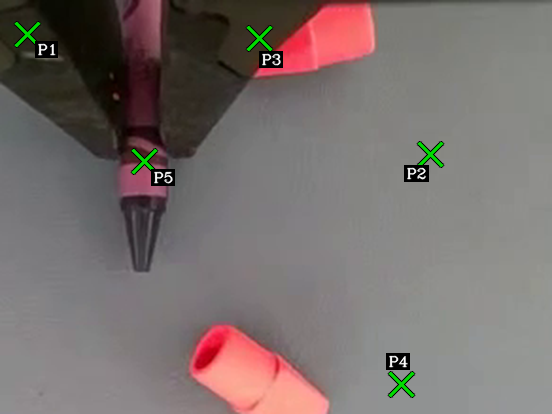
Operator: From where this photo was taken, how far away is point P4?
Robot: 11.0 centimeters
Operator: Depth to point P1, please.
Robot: 6.2 centimeters
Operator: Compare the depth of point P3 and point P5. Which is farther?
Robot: point P5
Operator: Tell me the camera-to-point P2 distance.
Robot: 11.7 centimeters
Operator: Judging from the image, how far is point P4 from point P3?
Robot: 6.9 centimeters
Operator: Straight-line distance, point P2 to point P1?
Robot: 7.8 centimeters
